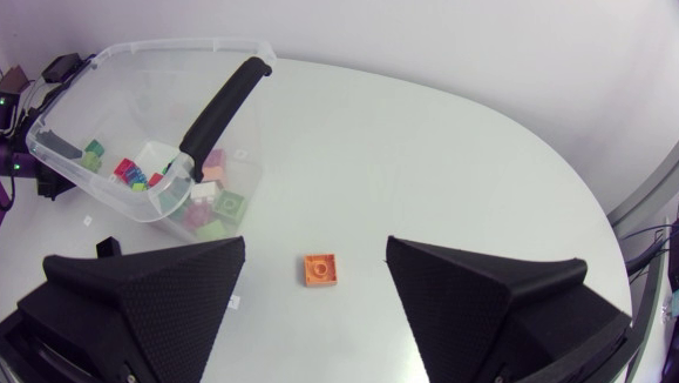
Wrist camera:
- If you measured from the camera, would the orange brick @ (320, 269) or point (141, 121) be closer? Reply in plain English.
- Measured from the camera, the closer of the orange brick @ (320, 269) and point (141, 121) is the orange brick @ (320, 269).
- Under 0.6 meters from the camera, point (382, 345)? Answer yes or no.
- yes
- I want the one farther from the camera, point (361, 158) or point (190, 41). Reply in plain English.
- Comparing point (361, 158) with point (190, 41), the object at greater depth is point (361, 158).
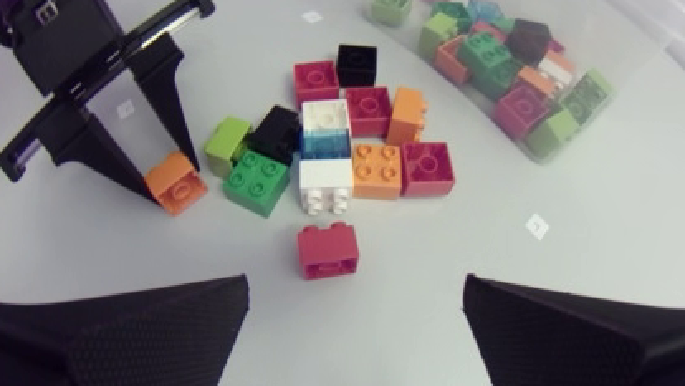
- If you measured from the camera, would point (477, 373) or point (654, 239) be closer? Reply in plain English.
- Measured from the camera, the closer of point (477, 373) and point (654, 239) is point (477, 373).
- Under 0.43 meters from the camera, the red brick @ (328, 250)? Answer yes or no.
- yes
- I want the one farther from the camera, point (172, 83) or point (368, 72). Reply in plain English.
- Comparing point (172, 83) with point (368, 72), the object at greater depth is point (368, 72).
